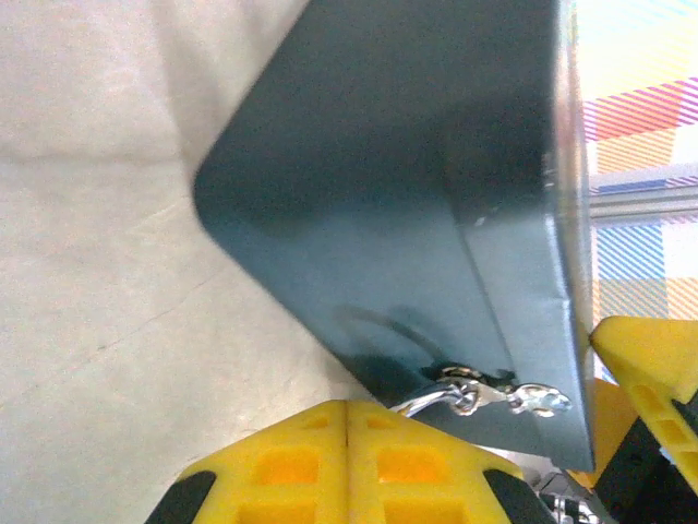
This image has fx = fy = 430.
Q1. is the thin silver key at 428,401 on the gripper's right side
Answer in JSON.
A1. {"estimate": true}

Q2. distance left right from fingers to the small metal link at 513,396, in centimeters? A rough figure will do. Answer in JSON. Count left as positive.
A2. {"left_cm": -5}

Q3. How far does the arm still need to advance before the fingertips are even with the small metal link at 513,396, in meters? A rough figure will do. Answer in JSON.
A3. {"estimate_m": 0.02}

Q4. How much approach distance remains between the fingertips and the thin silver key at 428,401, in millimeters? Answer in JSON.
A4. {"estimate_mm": 23}

